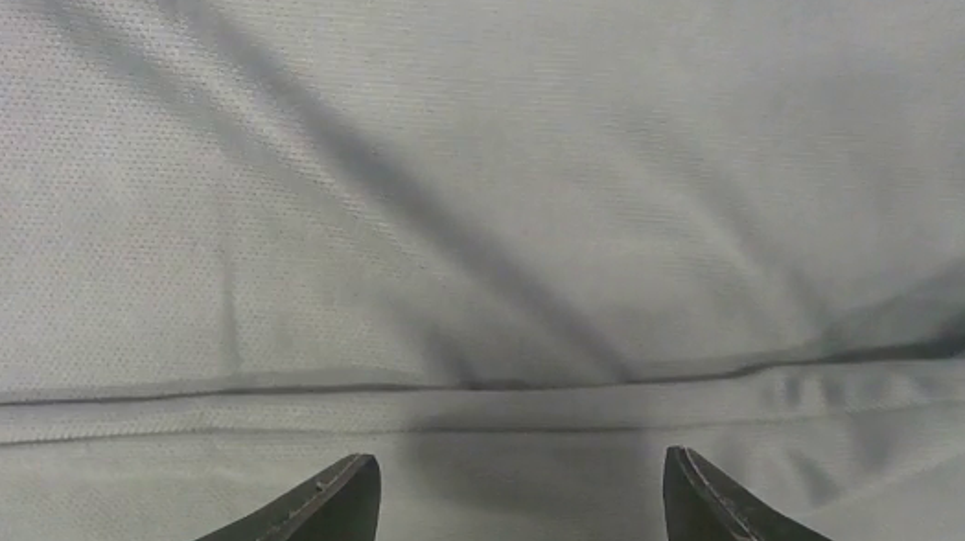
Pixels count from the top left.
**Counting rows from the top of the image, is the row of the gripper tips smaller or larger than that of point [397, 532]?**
smaller

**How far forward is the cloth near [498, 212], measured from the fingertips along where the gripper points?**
about 57 mm

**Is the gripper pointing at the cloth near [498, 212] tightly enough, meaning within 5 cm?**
yes

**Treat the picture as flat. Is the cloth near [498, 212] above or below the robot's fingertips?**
above

